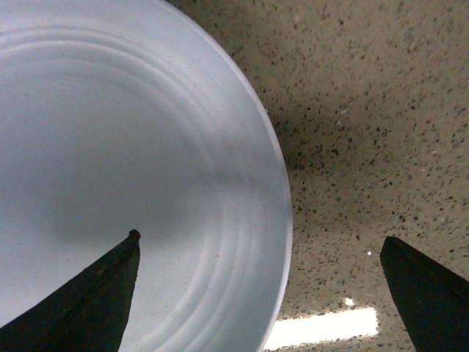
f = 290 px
Question: How far in the gripper's pointing direction does the plate near (x=134, y=126) lie beyond the fingertips, in metres? No need to be exact.
Answer: I'd say 0.06 m.

Question: how far sideways is the plate near (x=134, y=126) from the tool tip
Measure in metres. No need to be exact.
Answer: 0.06 m left, approximately.

